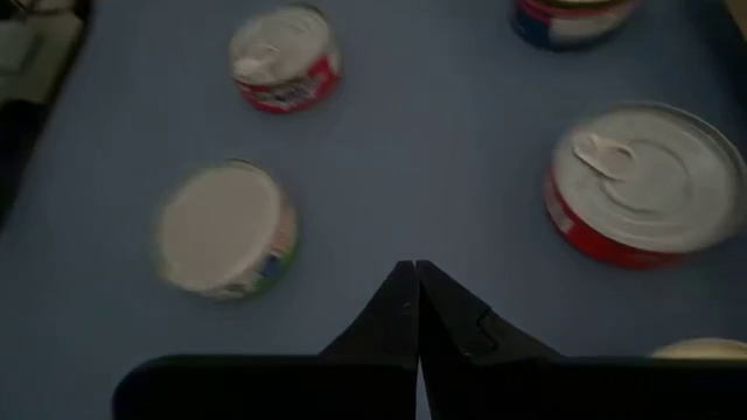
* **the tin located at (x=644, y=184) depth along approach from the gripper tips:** 89 millimeters.
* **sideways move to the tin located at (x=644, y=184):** Right 128 millimeters.
